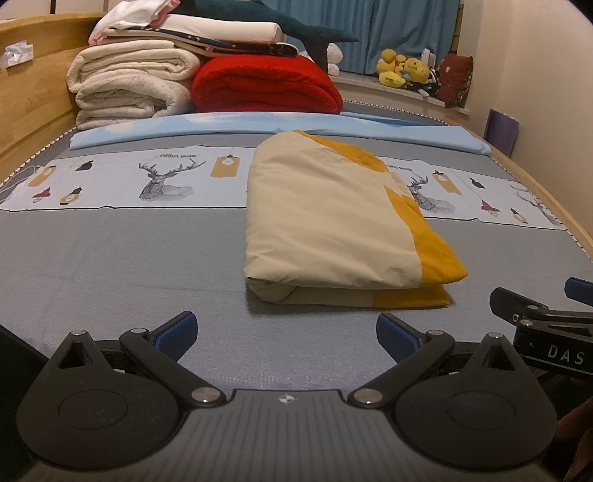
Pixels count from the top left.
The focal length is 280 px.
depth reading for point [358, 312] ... 33.0 centimetres.
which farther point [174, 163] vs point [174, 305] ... Point [174, 163].
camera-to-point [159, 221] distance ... 44.6 centimetres.
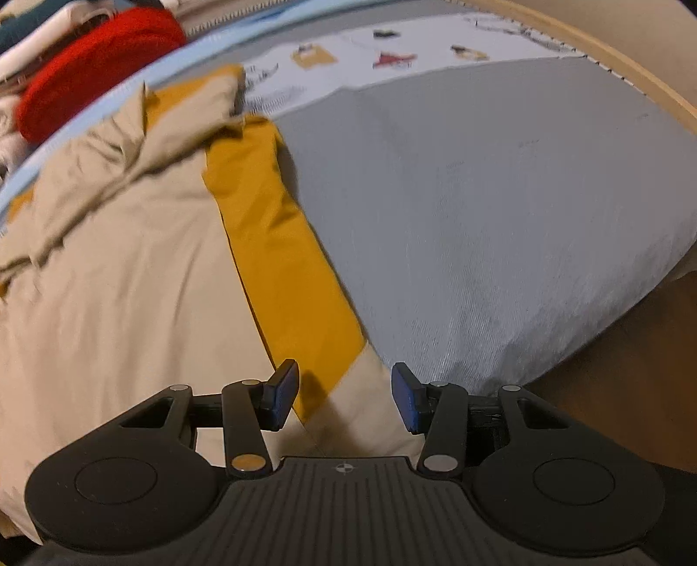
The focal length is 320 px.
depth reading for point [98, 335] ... 19.6 centimetres.
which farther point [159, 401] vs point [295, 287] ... Point [295, 287].
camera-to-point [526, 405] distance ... 7.7 centimetres.
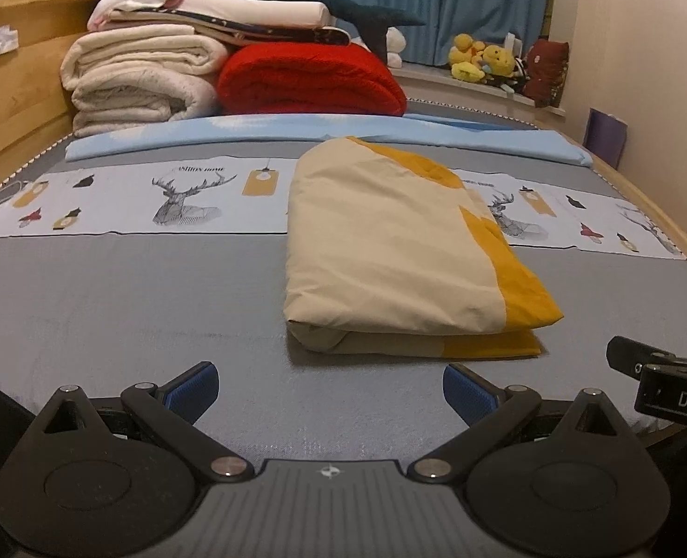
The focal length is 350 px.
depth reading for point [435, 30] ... 163.7 centimetres.
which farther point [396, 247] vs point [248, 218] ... Point [248, 218].
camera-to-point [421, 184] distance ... 48.1 centimetres.
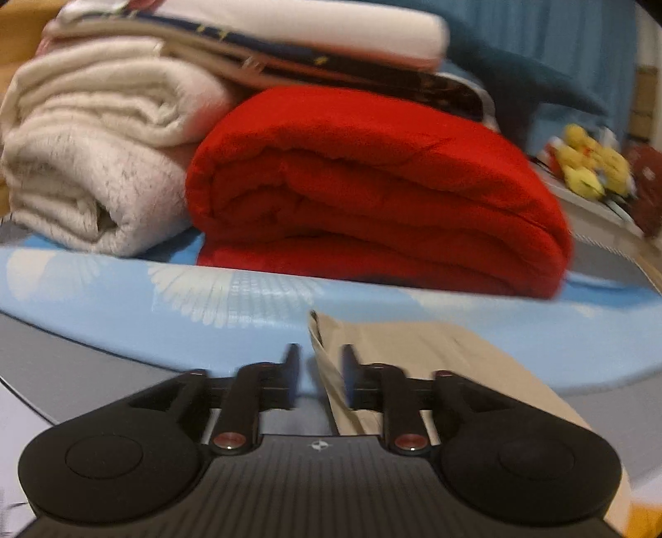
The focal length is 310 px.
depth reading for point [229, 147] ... 28.7 centimetres.
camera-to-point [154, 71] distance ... 30.3 centimetres.
